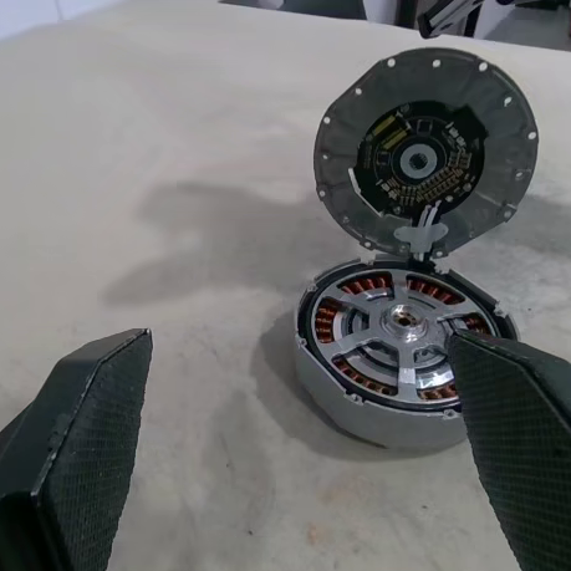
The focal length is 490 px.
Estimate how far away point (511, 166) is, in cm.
19.3
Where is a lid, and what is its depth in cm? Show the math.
Location: (426, 148)
Endpoints: (326, 206), (523, 97)
Apparent size = √((523 − 326)² + (206 − 97)²) = 225 px
Physical size ≈ 8.8 cm
Distance from the camera = focal length × physical size ÷ apparent size = 490 × 8.8 ÷ 225 = 19.2 cm
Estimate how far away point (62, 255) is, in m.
0.275
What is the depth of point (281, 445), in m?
0.181
